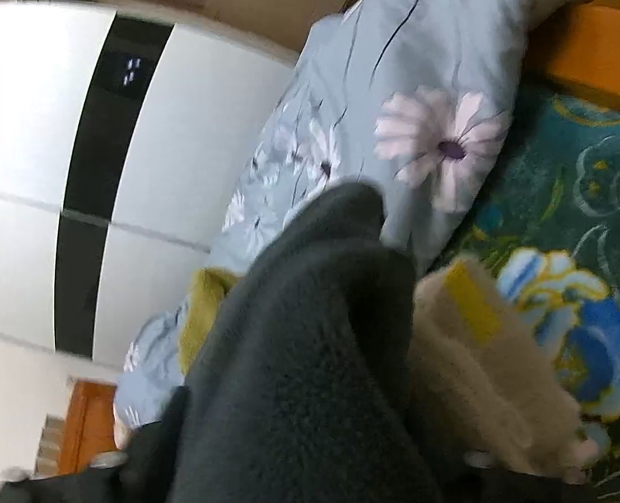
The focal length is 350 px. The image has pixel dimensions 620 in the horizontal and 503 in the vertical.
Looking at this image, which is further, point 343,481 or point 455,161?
point 455,161

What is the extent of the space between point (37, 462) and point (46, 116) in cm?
172.6

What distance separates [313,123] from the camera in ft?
1.66

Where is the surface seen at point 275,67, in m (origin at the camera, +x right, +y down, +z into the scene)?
(-0.134, -0.786, 1.299)

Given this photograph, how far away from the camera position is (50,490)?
0.166 feet

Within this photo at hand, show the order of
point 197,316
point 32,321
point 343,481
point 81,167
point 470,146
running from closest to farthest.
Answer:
1. point 343,481
2. point 470,146
3. point 197,316
4. point 81,167
5. point 32,321

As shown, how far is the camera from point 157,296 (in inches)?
68.71

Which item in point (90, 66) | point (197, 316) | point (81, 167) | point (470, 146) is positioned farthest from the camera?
point (81, 167)

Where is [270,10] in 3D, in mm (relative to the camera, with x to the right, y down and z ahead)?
(-218, -1534, 1748)

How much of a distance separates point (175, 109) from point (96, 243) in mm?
788

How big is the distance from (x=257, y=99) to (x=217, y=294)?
1.08m

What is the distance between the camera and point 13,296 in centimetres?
148.0

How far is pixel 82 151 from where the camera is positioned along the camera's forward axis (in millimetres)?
1271

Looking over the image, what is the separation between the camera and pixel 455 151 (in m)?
0.30

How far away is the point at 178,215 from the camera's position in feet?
5.10

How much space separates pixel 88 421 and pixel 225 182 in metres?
1.45

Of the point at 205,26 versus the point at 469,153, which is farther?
the point at 205,26

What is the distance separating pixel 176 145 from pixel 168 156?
60 millimetres

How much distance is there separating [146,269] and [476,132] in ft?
5.64

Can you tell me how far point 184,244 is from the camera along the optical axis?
1634 millimetres

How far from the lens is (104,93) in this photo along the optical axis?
1.18 meters

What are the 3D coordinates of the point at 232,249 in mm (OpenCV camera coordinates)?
(-242, -8, 1051)

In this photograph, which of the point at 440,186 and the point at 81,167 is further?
the point at 81,167
